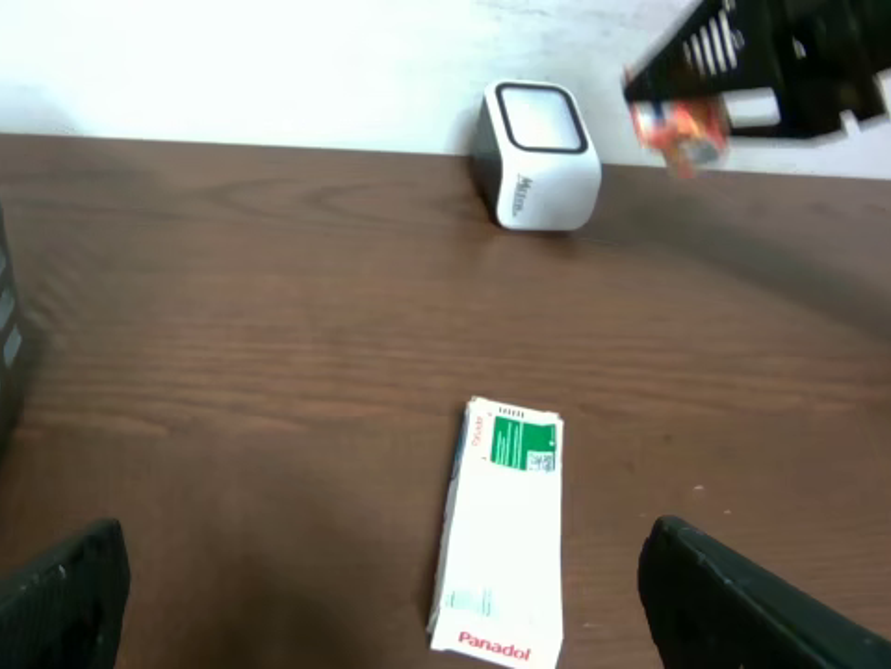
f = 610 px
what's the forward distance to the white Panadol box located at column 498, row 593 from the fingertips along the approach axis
11.0 cm.
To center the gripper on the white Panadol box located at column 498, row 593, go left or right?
Right.
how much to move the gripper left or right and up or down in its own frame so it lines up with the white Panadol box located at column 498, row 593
4.9 cm to the right / 13.8 cm down.
